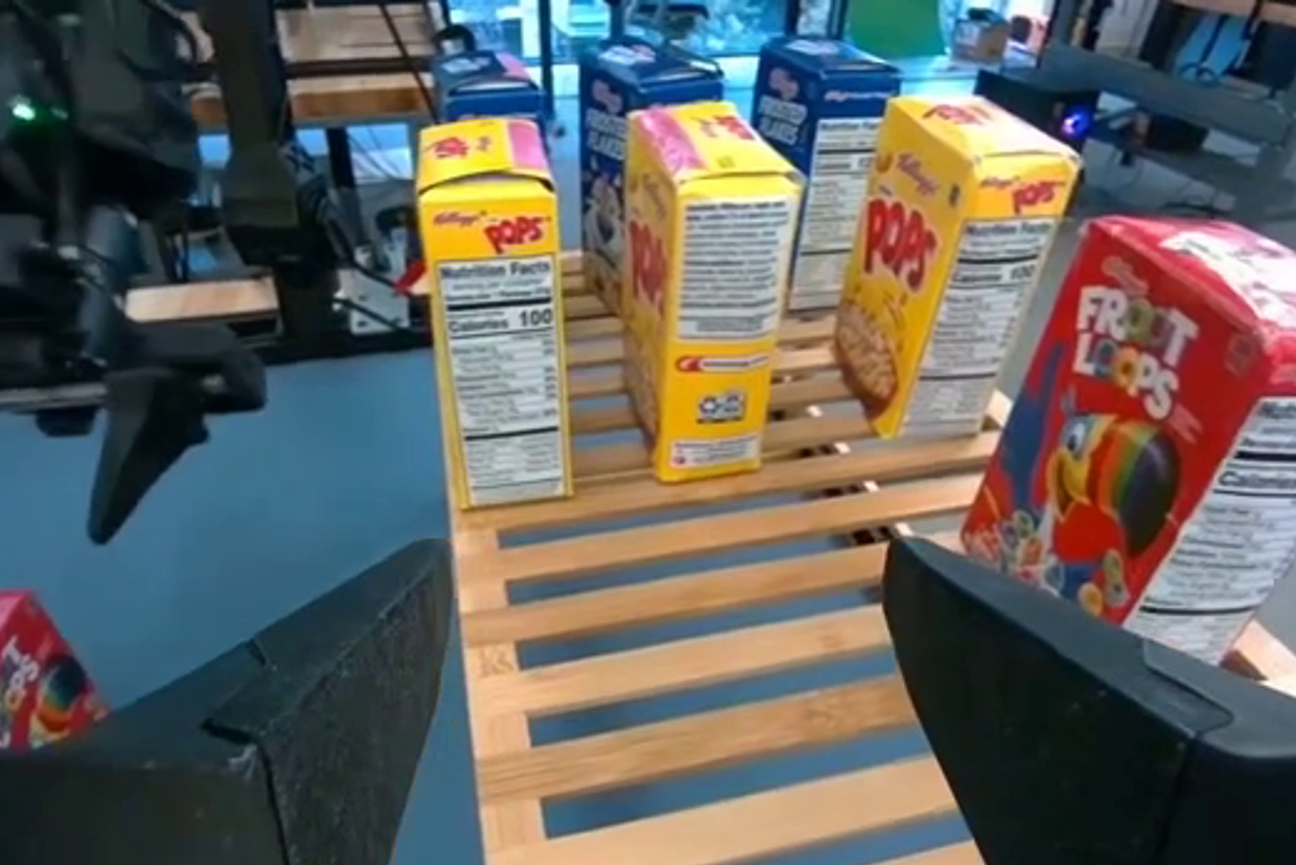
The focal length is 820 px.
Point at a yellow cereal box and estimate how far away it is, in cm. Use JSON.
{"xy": [973, 175], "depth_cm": 27.6}
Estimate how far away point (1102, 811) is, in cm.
6.8
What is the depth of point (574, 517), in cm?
31.0
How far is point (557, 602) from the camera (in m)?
0.273
